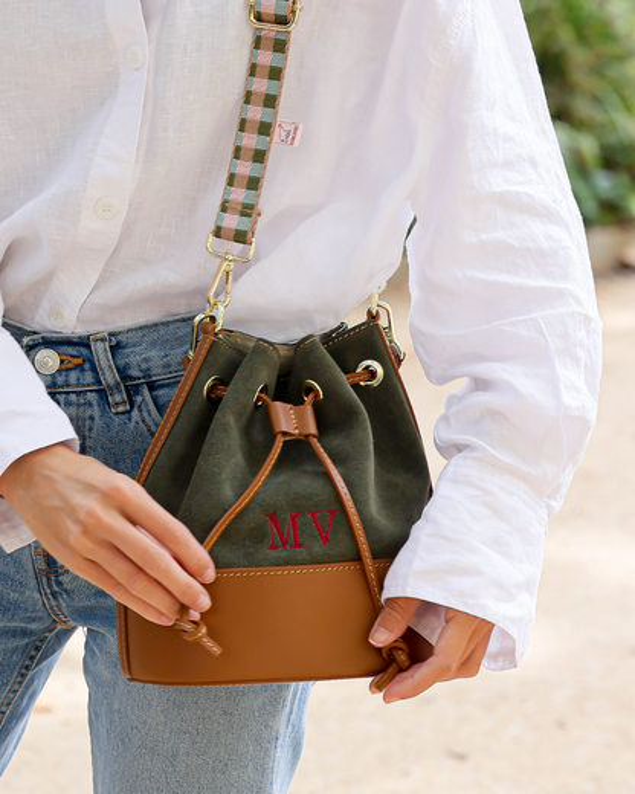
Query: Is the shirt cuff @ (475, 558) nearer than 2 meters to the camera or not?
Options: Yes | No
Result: Yes
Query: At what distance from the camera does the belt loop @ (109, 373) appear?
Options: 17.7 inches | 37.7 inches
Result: 37.7 inches
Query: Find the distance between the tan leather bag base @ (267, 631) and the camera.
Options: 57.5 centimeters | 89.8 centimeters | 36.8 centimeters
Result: 89.8 centimeters
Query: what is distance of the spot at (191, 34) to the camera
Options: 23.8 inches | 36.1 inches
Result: 36.1 inches
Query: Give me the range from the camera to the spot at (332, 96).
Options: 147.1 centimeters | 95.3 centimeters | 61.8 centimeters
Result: 95.3 centimeters
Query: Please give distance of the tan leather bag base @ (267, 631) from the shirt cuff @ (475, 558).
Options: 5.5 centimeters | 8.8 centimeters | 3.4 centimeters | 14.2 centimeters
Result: 14.2 centimeters
